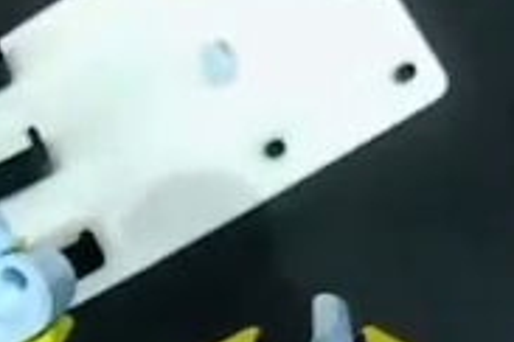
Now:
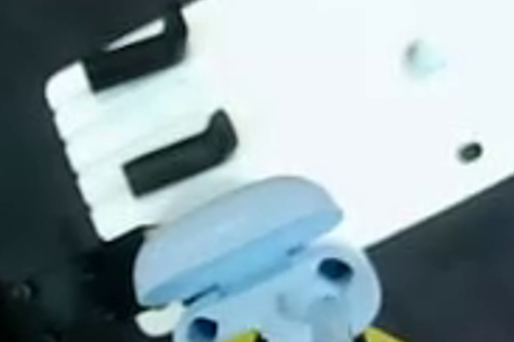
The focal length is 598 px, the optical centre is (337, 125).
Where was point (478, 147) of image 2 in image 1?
[281, 143]
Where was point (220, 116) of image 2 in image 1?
[33, 132]
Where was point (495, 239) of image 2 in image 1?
[309, 232]
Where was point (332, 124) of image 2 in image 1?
[144, 131]
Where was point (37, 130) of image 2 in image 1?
out of view
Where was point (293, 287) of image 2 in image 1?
out of view
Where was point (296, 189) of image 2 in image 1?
out of view
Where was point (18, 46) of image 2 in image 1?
out of view
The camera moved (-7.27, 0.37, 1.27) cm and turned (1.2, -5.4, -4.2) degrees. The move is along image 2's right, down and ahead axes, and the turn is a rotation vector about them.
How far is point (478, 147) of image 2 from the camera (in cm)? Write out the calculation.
Same point in image 1: (281, 143)
Lens distortion: small
Corrected for the turn = (281, 143) rotated by (-1.2, 5.4, 4.2) degrees = (336, 153)
Disparity in x = 336 - 478 = -142 px
Pixels from centre = 336 - 337 = -1 px
Depth = (focal length * move right - pixels from centre * move ahead) / disparity = (598 * (-7.27) - (-1) * 1.27) / (-142) = (-4347.46 - (-1.27)) / (-142) = -4346.19 / (-142) = 30.6 cm
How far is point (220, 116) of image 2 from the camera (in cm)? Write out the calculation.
Same point in image 1: (33, 132)
Lens distortion: too large to triangulate
Depth by eye ~ 28.4 cm
